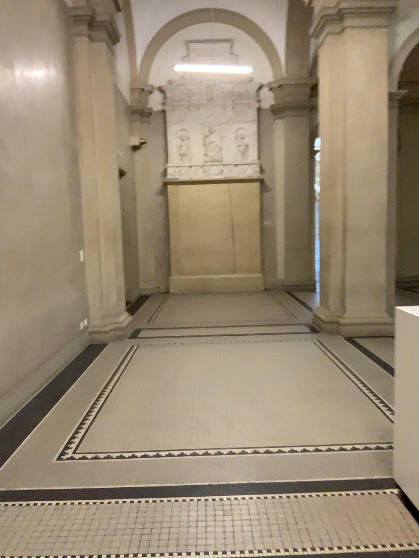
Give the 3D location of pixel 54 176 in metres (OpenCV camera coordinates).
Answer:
(-1.64, -1.06, 4.93)

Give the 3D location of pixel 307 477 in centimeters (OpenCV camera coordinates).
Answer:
(56, 115, 269)

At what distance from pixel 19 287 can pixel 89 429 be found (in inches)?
54.4

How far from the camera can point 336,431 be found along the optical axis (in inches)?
128

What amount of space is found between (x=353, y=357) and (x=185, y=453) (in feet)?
8.55

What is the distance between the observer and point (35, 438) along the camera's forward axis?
3301 mm

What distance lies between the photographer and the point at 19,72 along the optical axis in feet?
13.2

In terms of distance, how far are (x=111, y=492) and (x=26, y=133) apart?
3.14 metres

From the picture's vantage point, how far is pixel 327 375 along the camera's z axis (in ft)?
14.7

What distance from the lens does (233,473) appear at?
2754mm

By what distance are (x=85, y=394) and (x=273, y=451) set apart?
1.90 meters

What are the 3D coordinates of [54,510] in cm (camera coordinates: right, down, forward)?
(-81, 122, 244)

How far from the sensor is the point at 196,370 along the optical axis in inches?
187

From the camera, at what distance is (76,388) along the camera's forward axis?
432cm

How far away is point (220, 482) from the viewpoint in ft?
8.73

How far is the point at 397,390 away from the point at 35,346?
3.11 meters

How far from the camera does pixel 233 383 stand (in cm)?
433

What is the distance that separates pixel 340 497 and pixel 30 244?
3262 millimetres
